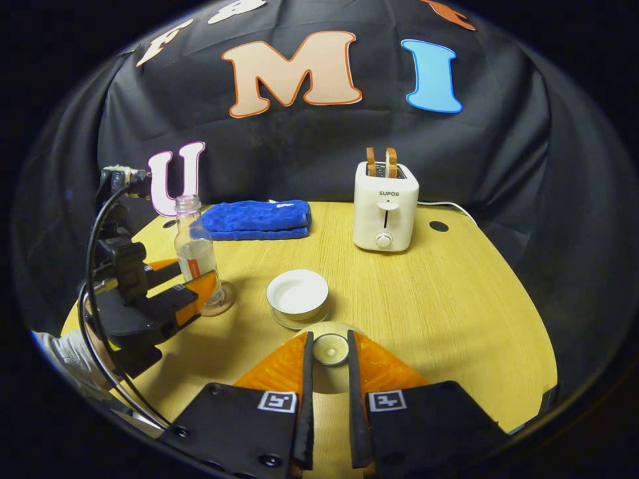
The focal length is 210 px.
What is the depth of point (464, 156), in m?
0.481
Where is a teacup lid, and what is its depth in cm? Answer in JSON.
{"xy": [329, 347], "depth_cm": 12.5}
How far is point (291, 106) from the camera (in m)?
0.476
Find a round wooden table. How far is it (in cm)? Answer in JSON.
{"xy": [436, 299], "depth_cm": 31.8}
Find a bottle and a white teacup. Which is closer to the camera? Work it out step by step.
Bottle: at (194, 255), depth ≈ 24.6 cm
White teacup: at (297, 293), depth ≈ 30.0 cm
Compare the depths: 24.6 < 30.0
Answer: bottle
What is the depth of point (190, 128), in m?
0.503
